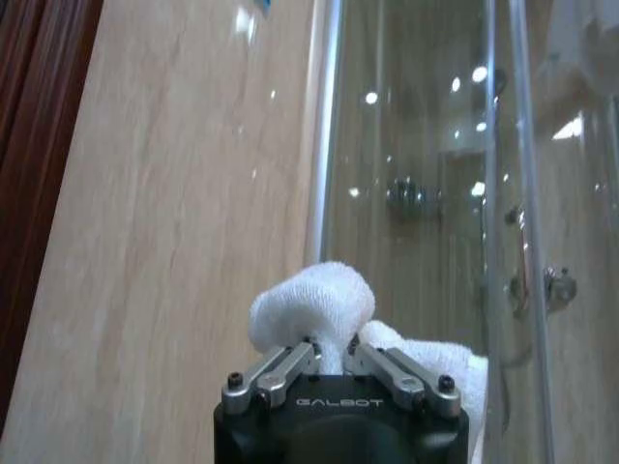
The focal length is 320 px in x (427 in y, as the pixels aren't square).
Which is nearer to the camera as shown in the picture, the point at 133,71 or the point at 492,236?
the point at 133,71

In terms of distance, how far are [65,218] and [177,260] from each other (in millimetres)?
135

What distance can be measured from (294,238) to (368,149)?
24.3 cm

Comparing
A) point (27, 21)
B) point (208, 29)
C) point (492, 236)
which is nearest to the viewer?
point (27, 21)

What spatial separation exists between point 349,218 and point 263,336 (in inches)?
21.66

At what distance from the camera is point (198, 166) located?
1.519ft

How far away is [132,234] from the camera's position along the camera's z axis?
1.241 feet

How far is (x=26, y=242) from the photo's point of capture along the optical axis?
28.0cm

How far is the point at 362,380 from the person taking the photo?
0.140 metres

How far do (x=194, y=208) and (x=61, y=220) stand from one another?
0.536 feet

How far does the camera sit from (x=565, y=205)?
2.779ft

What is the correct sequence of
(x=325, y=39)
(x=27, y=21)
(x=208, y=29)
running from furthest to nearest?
(x=325, y=39), (x=208, y=29), (x=27, y=21)

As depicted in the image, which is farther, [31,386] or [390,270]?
[390,270]

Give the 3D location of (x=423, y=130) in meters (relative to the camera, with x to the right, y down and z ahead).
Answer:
(0.264, -0.191, 0.762)

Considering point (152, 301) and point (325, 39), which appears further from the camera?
point (325, 39)

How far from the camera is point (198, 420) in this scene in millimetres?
457

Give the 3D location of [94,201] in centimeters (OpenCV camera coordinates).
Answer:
(-23.9, -2.8, 34.2)

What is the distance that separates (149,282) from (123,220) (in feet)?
0.215

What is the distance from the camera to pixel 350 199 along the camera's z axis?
2.428ft

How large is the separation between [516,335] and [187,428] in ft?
1.772

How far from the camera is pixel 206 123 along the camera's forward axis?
1.564 feet

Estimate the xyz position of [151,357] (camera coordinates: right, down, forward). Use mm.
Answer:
(-204, 114, 396)

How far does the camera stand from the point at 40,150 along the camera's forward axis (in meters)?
0.290
